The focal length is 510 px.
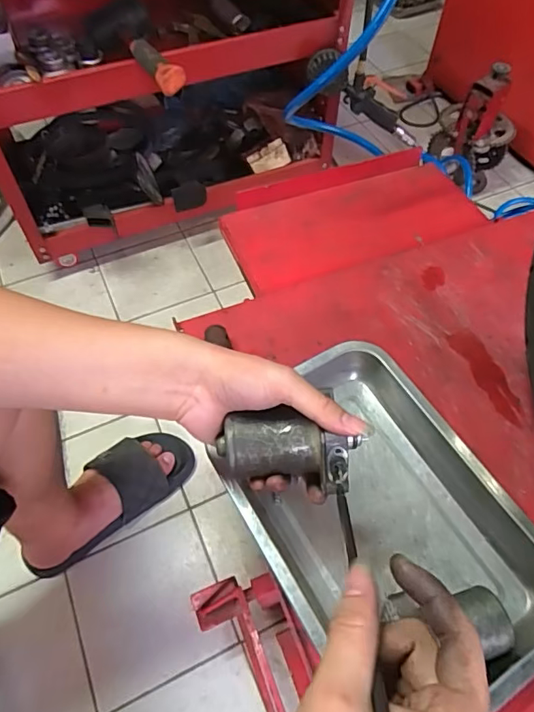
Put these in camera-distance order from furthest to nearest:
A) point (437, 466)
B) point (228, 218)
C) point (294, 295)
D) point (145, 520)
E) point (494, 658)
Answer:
point (145, 520), point (228, 218), point (294, 295), point (437, 466), point (494, 658)

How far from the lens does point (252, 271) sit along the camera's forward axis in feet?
2.199

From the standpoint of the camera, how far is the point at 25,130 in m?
1.244

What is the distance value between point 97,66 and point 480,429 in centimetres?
76.7

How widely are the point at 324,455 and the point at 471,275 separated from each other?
1.323 feet

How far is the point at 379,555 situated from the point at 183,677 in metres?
0.397

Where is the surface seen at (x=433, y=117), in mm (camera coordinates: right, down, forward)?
(472, -683, 1400)

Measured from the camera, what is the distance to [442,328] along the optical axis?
24.03 inches

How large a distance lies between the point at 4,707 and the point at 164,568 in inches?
9.85

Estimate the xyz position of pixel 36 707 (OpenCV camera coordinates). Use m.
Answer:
(-0.298, 0.451, 0.692)

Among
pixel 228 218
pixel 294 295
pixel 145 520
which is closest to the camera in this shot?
pixel 294 295

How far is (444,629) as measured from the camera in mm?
251

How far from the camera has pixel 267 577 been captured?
2.231 feet

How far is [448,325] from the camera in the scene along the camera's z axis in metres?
0.612

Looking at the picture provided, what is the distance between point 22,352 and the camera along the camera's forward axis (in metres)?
0.343

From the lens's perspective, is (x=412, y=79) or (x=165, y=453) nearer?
(x=165, y=453)

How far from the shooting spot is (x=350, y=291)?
2.086 ft

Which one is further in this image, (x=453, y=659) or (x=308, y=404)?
(x=308, y=404)

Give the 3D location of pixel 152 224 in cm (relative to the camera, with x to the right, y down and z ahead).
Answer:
(-24.3, -28.7, 106.6)

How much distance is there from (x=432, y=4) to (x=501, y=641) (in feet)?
6.491

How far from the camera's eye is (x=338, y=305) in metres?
0.625

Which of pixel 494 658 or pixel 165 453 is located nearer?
pixel 494 658

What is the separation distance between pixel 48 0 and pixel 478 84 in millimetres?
915
